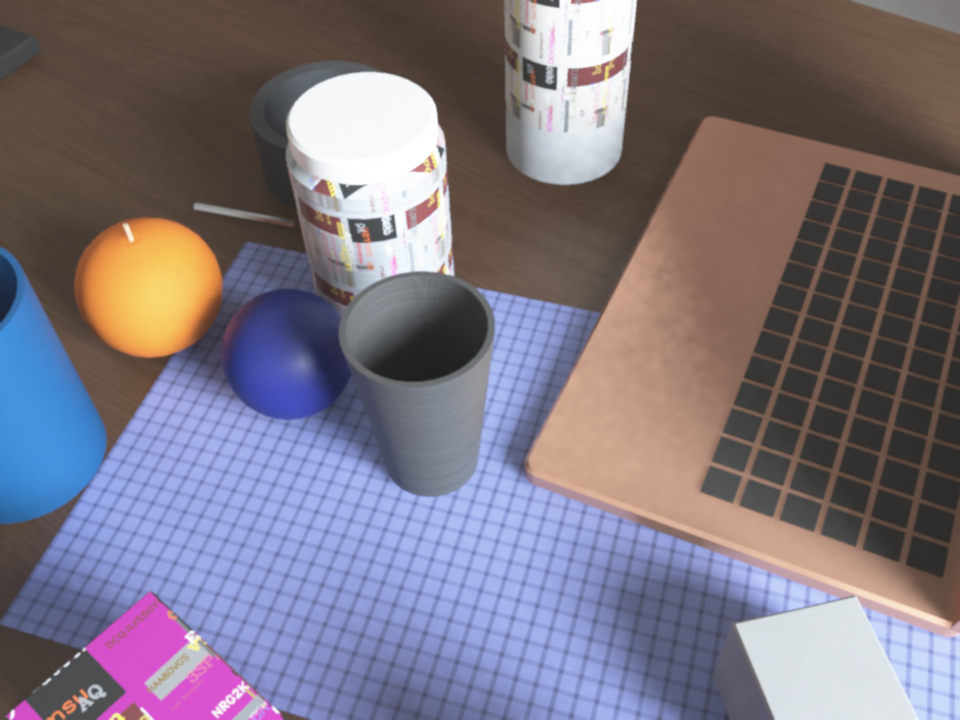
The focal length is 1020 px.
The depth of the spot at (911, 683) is 17.1 inches.
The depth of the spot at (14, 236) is 24.8 inches.
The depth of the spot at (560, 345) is 22.1 inches.
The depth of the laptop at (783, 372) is 20.8 inches.
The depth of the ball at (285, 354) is 19.1 inches.
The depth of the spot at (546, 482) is 19.4 inches.
